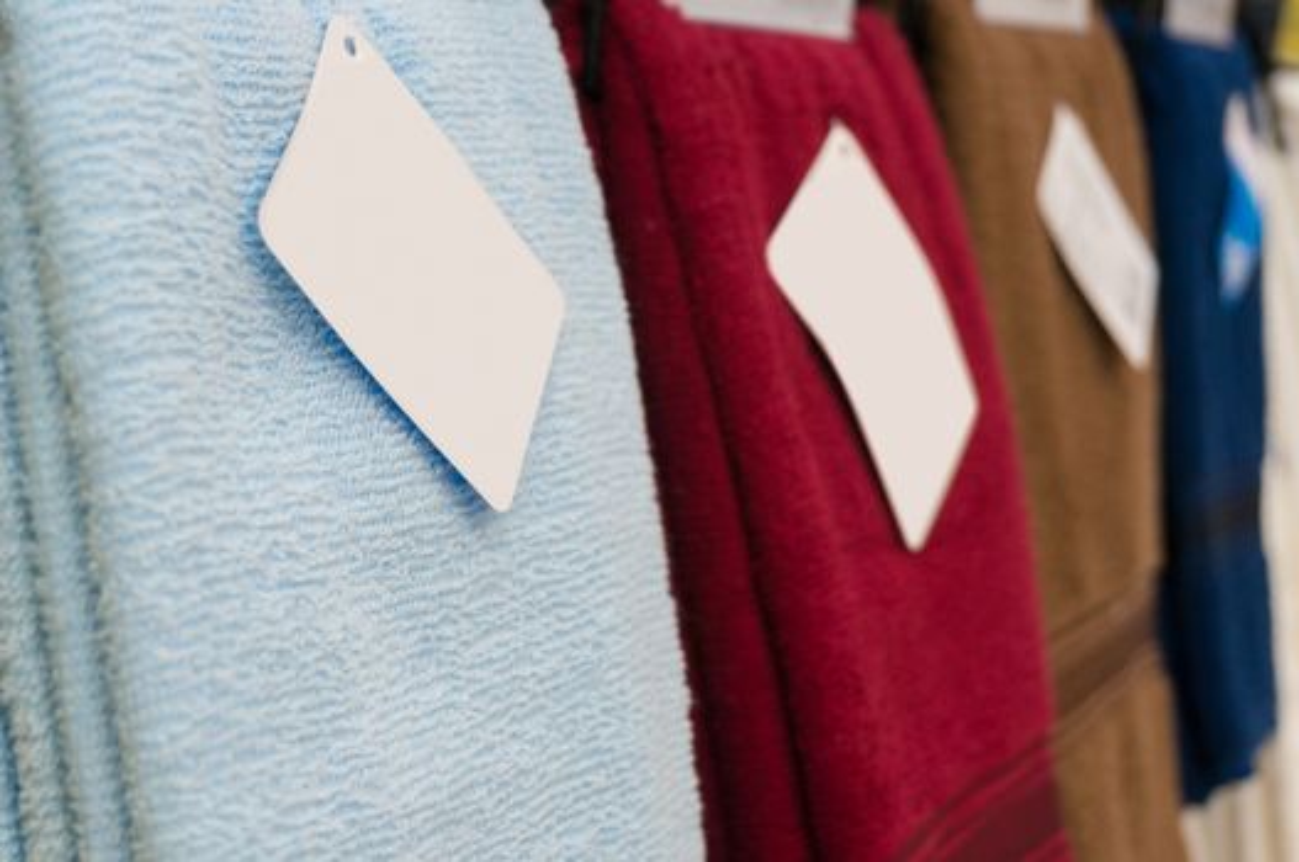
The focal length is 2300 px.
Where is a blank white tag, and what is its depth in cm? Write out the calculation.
Position in the image: (412, 264)
Edges: (329, 28), (516, 486)
Size in the image = sqrt((516 - 329)**2 + (486 - 28)**2) = 495 px
True size ~ 9.6 cm
Depth = focal length * true size / size in the image = 2300 * 9.6 / 495 = 44.6 cm
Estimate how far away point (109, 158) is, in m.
0.401
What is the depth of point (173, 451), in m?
0.402
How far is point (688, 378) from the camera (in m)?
0.516
